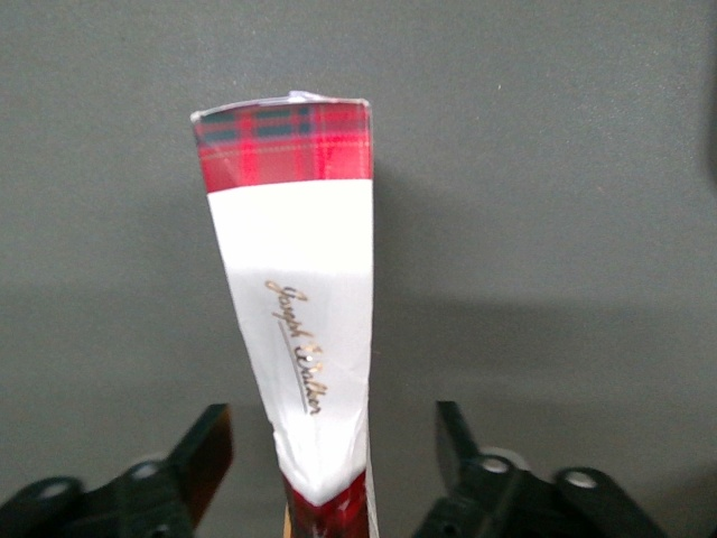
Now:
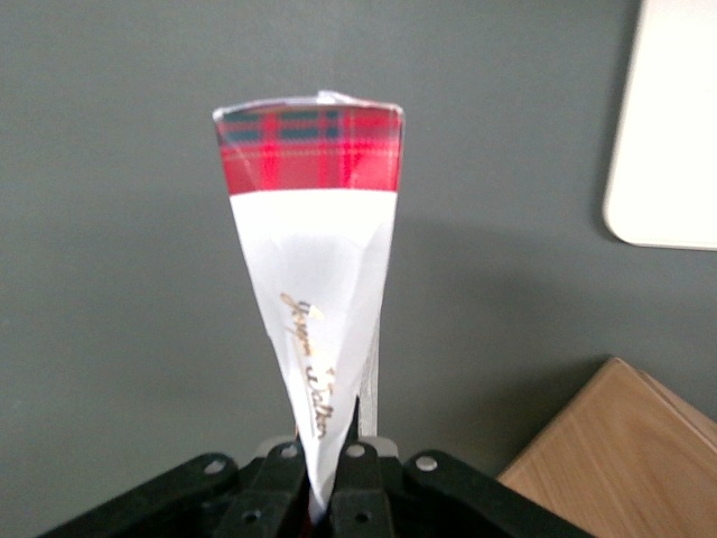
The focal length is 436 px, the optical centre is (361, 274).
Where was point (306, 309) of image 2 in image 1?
moved
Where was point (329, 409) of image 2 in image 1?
moved
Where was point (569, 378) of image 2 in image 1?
[698, 506]
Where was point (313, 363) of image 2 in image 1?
moved
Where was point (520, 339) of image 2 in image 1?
[591, 436]
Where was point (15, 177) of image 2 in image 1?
out of view
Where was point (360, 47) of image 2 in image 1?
out of view
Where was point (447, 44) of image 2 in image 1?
out of view
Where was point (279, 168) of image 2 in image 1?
moved
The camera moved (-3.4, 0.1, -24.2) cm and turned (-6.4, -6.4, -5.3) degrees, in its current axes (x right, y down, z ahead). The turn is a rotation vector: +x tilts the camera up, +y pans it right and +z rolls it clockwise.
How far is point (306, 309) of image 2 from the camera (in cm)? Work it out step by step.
In image 1: it moved, so can't triangulate
Depth ≈ 10.4 cm
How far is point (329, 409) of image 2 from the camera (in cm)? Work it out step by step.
In image 1: it moved, so can't triangulate
Depth ≈ 10.8 cm
